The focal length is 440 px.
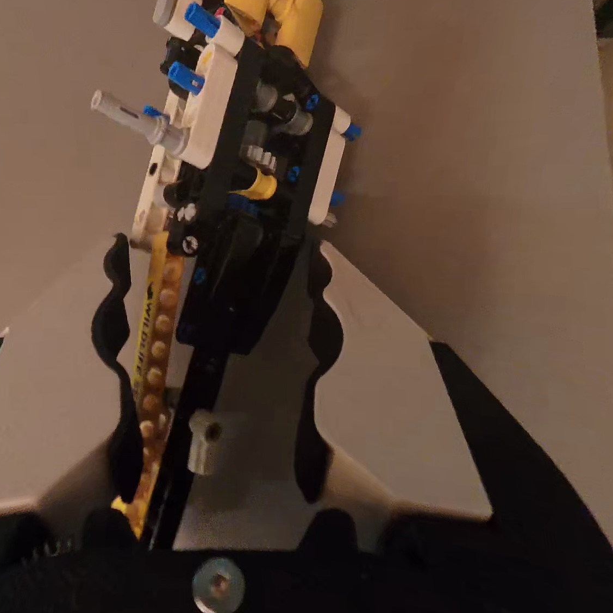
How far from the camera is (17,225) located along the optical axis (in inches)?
6.42

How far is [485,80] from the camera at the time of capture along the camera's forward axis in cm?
19.5

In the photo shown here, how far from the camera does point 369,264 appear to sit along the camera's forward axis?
0.176 m

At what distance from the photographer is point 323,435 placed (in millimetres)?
75

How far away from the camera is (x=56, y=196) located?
16.7 cm

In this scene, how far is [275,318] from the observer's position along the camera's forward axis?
0.553 ft

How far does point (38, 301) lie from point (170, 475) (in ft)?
0.213

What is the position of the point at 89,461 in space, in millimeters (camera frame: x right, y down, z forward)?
(-34, 24, 63)

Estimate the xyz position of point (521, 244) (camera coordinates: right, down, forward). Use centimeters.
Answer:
(7.8, -2.4, 18.4)

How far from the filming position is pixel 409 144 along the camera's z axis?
187 mm

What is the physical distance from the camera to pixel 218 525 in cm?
15.4

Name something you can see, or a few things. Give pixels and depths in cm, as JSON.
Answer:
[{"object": "grey table", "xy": [21, 37], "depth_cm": 17.8}, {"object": "half-built lego model", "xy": [236, 150], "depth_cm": 12.0}]

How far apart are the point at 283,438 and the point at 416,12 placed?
18.8 cm

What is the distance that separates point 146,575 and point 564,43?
0.240 meters
